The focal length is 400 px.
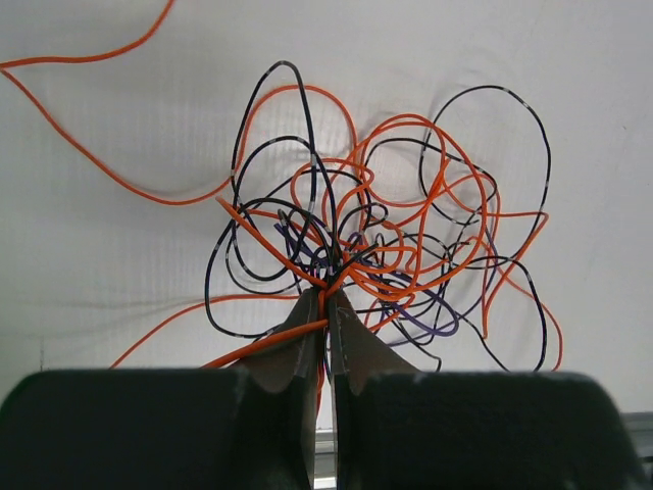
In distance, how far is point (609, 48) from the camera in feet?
0.77

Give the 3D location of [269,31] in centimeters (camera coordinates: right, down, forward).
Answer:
(-2.1, -10.7, 19.2)

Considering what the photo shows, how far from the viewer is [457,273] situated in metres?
0.26

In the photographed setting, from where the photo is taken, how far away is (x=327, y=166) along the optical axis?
0.716 ft

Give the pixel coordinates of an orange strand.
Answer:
(267,344)

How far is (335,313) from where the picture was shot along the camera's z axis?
115 millimetres

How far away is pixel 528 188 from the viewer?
0.826ft

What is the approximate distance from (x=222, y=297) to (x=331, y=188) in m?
0.09

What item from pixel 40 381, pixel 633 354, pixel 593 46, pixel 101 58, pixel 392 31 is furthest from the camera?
pixel 633 354

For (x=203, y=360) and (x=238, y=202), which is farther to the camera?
(x=203, y=360)

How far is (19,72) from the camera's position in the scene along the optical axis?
0.18 meters

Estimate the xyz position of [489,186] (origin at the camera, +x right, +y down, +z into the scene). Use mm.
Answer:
(109, -42, 245)

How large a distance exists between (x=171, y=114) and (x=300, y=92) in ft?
0.21

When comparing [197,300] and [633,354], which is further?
[633,354]

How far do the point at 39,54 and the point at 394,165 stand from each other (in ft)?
0.58

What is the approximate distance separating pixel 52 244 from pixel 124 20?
0.11m

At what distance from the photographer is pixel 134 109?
19.0 cm

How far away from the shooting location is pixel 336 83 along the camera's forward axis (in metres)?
0.21
